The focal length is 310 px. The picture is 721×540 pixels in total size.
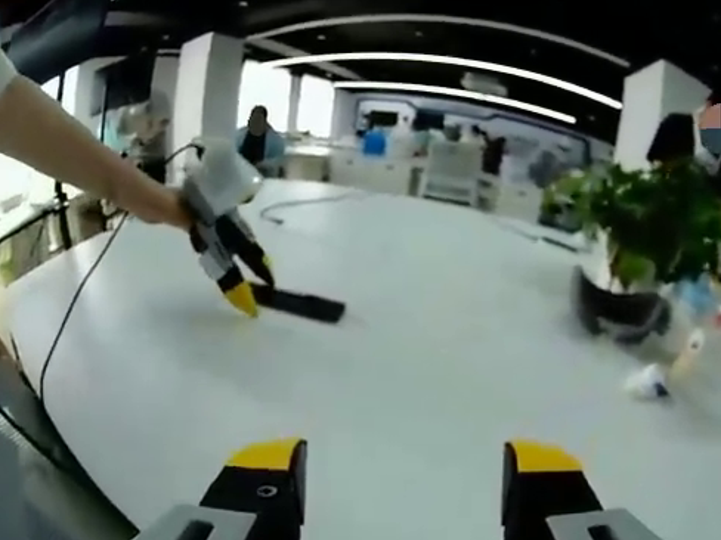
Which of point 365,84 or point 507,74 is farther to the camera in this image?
point 365,84

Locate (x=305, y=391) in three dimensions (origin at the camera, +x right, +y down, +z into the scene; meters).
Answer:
(-0.052, 0.109, 0.264)

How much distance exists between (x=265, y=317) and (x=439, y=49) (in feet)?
15.31

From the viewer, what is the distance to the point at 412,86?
4370 millimetres

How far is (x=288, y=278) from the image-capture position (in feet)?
1.52

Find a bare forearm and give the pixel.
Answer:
(67, 148)

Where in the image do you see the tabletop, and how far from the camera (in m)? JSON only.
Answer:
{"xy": [443, 354], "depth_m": 0.322}

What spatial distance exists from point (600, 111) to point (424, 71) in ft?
9.45

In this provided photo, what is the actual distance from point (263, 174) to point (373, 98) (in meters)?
3.09

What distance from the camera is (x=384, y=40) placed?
11.562 ft

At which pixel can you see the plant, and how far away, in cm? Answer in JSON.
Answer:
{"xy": [650, 229], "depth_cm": 30.3}

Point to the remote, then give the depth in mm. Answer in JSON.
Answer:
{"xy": [300, 303], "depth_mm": 383}

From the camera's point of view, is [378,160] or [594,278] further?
[378,160]

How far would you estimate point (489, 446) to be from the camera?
0.693 ft

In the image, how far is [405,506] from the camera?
0.545 ft

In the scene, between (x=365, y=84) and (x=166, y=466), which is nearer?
(x=166, y=466)

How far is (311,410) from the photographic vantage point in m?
0.24

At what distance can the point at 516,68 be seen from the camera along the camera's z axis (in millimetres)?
3348

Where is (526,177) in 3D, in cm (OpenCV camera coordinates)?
(168.8, -99.5, 280.6)

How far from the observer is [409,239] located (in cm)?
66.2

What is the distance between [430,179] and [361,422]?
8.127 ft
